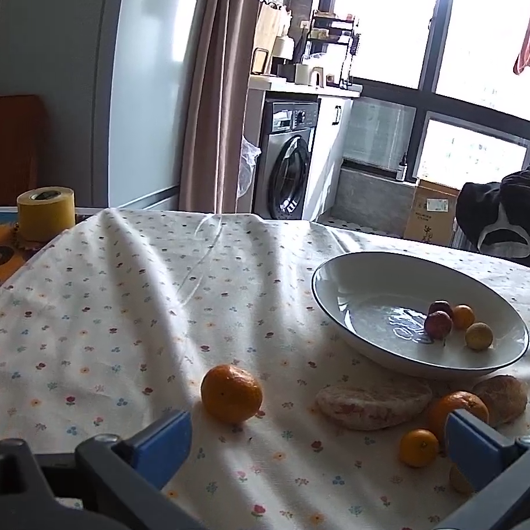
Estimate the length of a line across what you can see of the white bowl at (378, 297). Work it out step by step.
Real size: about 19.8 cm
Edges: (312, 282), (524, 353)
Size in pixels = sqrt((524 - 312)^2 + (353 - 282)^2) = 224 px
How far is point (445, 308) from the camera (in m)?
0.41
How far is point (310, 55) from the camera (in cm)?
260.5
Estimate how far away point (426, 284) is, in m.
0.46
